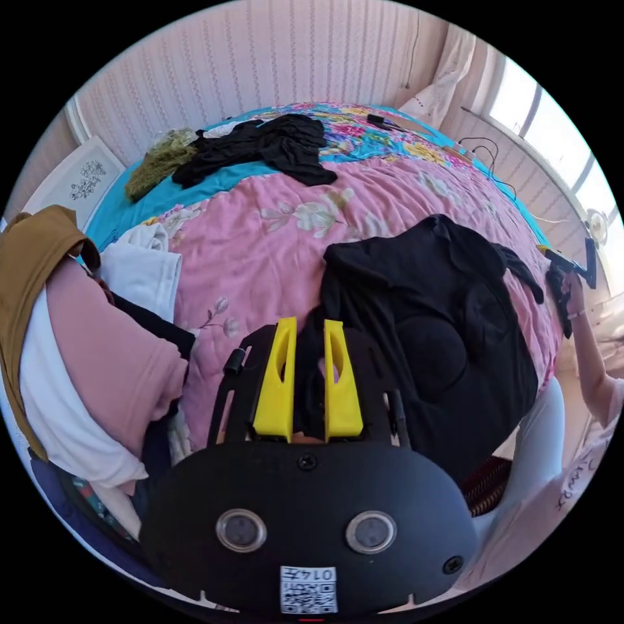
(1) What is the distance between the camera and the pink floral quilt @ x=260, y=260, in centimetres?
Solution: 32.3
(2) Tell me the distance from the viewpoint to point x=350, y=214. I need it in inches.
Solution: 14.6
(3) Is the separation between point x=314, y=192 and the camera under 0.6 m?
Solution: Yes.
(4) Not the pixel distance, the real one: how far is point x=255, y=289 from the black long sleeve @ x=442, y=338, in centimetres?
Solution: 34.1
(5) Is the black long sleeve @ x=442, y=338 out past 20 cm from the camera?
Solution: Yes.
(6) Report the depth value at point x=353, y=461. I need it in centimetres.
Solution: 4.6
